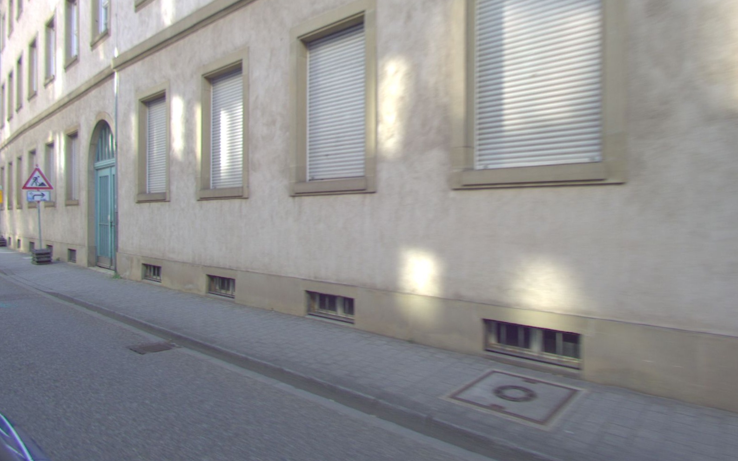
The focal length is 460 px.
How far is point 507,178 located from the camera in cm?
445

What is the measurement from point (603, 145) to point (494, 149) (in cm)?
105

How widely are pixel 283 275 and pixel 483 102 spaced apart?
377 cm

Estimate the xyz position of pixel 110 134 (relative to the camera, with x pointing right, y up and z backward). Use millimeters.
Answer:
(-6397, 2329, -11724)

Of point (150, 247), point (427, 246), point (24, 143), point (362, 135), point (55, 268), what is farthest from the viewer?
point (24, 143)

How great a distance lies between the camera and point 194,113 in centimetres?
866

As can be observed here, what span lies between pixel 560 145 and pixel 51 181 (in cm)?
1853

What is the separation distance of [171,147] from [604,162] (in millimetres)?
8092

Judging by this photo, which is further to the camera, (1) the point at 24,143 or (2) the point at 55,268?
(1) the point at 24,143

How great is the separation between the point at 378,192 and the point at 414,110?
41.2 inches

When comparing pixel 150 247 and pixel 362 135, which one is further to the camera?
pixel 150 247

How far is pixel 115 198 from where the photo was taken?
40.8 ft

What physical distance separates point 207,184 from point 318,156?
9.87 ft

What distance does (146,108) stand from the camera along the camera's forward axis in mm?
10495

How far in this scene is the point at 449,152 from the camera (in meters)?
4.91

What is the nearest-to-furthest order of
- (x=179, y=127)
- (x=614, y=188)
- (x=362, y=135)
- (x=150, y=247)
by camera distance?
(x=614, y=188) < (x=362, y=135) < (x=179, y=127) < (x=150, y=247)

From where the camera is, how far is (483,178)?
4612mm

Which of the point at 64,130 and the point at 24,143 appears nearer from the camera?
the point at 64,130

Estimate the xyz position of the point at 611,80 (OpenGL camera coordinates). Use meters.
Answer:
(2.09, 1.26, -3.86)

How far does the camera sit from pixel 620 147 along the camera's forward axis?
3.77 meters

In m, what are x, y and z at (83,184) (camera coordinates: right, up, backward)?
(-8.12, 1.30, -13.56)

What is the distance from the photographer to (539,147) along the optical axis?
175 inches

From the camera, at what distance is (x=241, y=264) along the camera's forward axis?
7.68 metres
